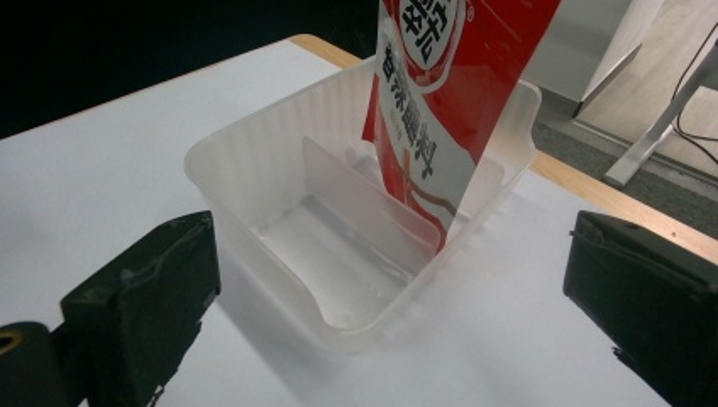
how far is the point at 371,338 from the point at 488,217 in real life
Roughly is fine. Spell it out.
Fifteen centimetres
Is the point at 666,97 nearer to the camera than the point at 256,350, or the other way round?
The point at 256,350
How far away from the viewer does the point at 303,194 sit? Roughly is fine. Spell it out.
Thirty-one centimetres
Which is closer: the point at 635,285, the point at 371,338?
The point at 635,285
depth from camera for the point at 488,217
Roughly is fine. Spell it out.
Thirty-one centimetres
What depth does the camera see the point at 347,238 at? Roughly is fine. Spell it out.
Twenty-nine centimetres
